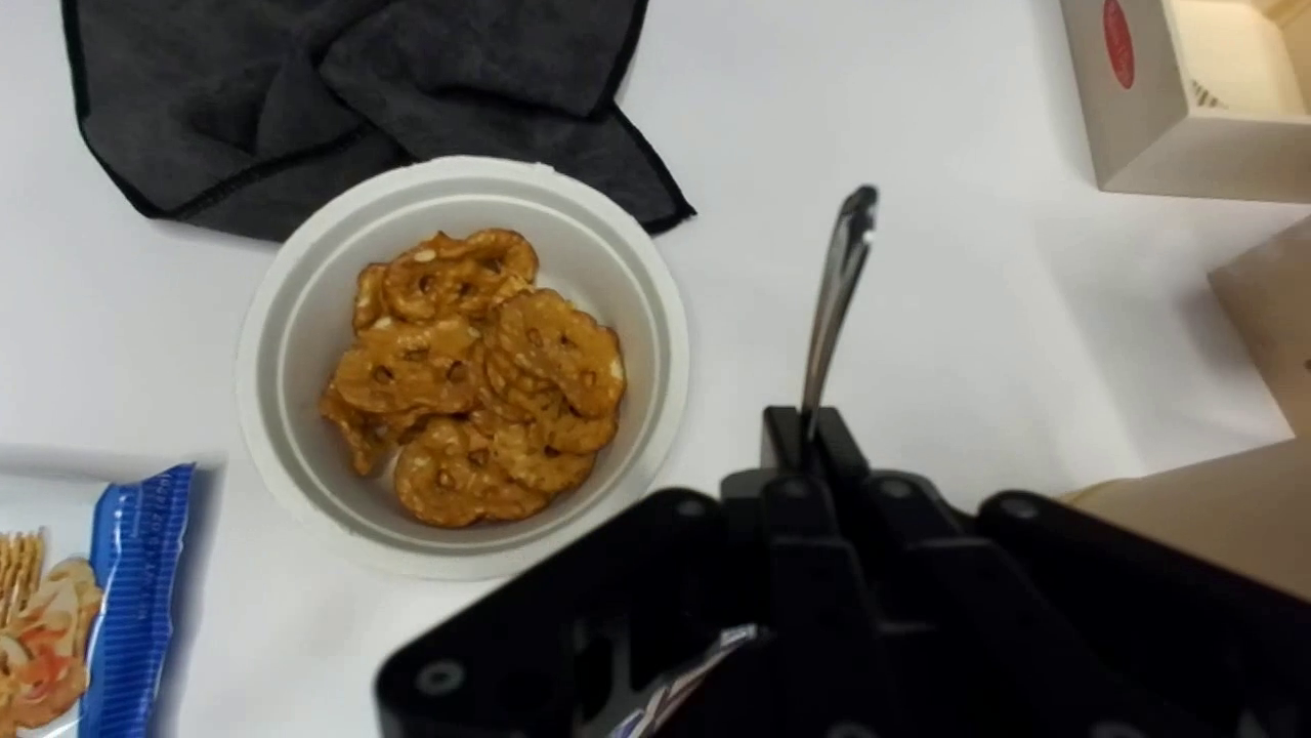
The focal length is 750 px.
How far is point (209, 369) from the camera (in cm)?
31.2
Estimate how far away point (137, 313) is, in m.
0.317
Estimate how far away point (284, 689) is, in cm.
27.8
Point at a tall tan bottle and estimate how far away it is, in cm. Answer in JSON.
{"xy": [1209, 513], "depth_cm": 20.7}
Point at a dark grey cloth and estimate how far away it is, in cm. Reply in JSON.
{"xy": [389, 82], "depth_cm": 32.9}
